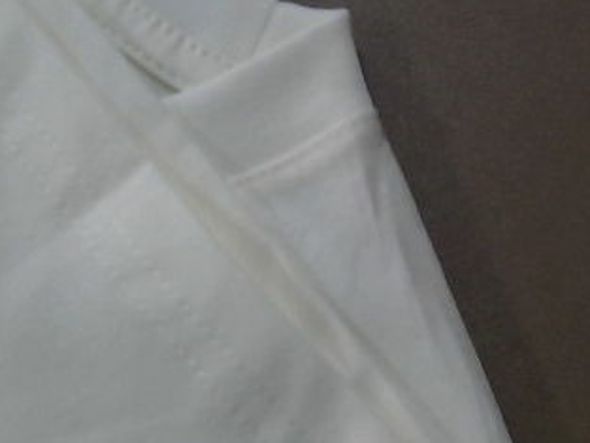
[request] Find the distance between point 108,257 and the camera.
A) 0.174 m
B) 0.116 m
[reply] A) 0.174 m
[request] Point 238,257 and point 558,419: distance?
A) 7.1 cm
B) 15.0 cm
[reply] A) 7.1 cm
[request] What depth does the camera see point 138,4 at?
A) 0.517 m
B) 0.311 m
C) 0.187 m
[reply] C) 0.187 m
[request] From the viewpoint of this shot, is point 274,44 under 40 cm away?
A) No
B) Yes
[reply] B) Yes
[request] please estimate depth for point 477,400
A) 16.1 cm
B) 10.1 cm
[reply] A) 16.1 cm
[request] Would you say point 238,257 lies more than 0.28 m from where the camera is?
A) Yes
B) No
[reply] B) No
